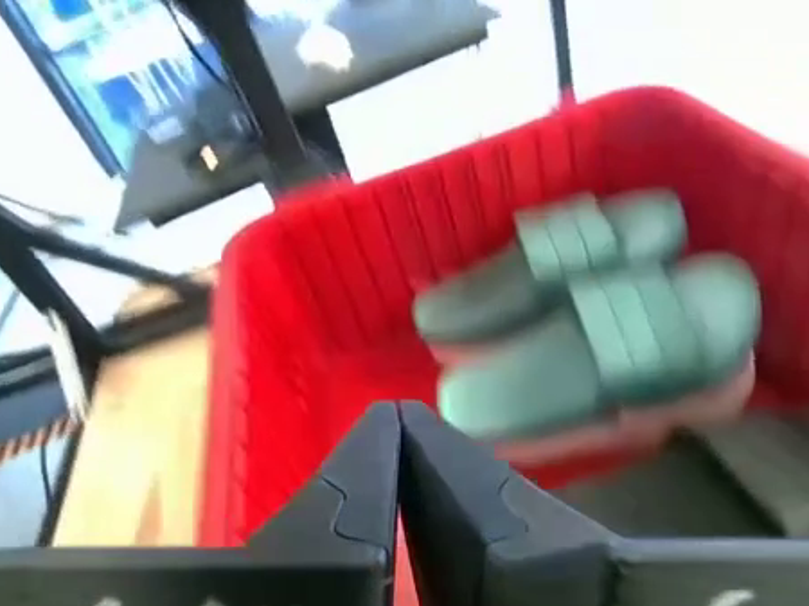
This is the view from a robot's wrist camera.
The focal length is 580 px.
**What distance is the green strap at (630, 308) from the camera at?
1. 911 mm 2. 207 mm 3. 1910 mm 4. 434 mm**
4.

**Where along the depth axis is the green slide at (581, 236), counting from the camera?
1. 886 mm 2. 523 mm 3. 1501 mm**
2.

**Would you mind estimating how wide the green strap at (630, 308) is?
1. 43 mm 2. 25 mm 3. 73 mm 4. 123 mm**
3.

